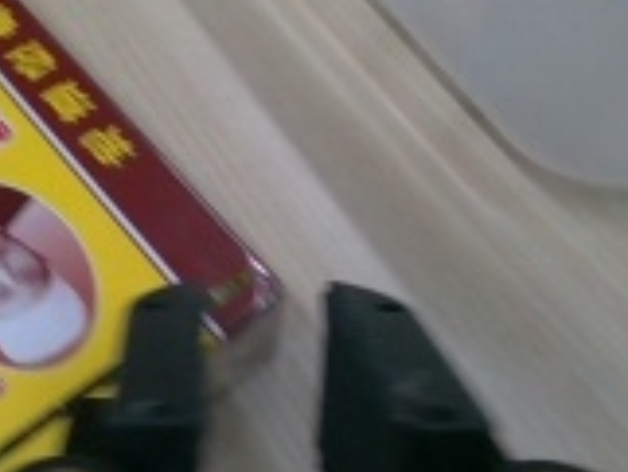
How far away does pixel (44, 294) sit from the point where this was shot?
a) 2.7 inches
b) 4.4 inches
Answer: b
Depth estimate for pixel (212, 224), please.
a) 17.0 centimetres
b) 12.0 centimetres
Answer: b
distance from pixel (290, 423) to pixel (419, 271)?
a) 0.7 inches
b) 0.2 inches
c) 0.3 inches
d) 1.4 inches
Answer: d
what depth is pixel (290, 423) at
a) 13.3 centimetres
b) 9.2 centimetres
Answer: a
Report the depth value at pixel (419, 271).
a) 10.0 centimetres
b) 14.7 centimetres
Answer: b
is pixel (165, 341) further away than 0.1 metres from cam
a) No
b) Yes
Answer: a
